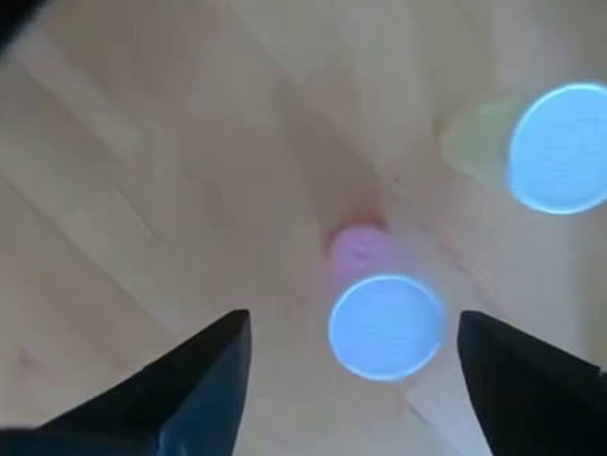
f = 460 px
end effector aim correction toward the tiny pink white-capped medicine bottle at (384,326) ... 0.6 centimeters right, then 0.4 centimeters up
